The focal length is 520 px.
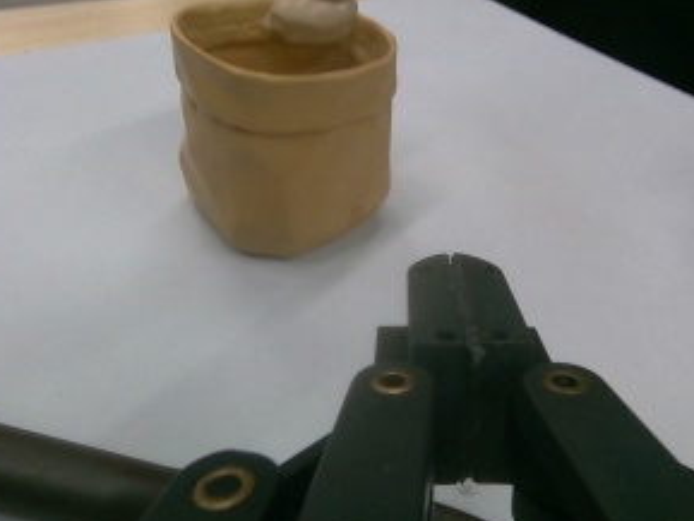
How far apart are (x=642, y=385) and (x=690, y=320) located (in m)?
0.06

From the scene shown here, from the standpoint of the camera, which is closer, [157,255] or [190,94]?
[190,94]

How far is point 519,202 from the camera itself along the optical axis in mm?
268

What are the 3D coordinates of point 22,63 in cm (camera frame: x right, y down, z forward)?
(-16.6, -10.1, 28.6)

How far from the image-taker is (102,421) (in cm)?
15.7

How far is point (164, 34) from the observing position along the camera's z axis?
13.17 inches

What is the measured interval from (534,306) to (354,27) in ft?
0.44

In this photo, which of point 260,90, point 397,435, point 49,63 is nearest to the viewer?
point 397,435

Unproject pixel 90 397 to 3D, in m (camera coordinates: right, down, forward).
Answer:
(-0.076, 0.041, 0.162)

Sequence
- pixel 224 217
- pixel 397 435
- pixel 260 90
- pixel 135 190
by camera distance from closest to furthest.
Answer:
pixel 397 435 < pixel 260 90 < pixel 224 217 < pixel 135 190

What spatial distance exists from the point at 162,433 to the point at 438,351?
112mm

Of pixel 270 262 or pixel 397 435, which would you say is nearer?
pixel 397 435

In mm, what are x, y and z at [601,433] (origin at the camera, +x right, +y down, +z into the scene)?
(30, 21, 59)

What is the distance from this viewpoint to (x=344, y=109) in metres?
0.17

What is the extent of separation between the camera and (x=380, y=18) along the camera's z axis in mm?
418

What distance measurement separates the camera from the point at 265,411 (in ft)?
0.54

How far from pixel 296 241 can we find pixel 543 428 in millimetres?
152

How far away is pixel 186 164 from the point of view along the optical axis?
0.21 metres

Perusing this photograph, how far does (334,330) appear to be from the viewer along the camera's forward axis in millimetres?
192

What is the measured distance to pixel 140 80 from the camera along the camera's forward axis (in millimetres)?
293

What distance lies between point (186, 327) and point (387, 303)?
7.4 cm

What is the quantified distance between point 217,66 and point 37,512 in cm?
12.5

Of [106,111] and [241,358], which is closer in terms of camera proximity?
[241,358]
